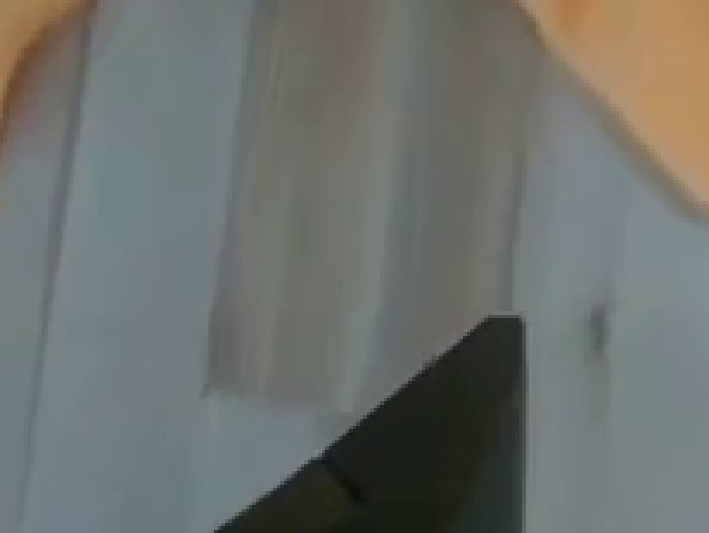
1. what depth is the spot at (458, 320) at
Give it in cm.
29.8
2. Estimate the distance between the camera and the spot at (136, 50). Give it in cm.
31.9
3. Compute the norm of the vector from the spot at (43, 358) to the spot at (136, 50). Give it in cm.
8.6
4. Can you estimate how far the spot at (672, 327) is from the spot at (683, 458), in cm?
3.4
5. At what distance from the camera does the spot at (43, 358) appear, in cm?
31.9
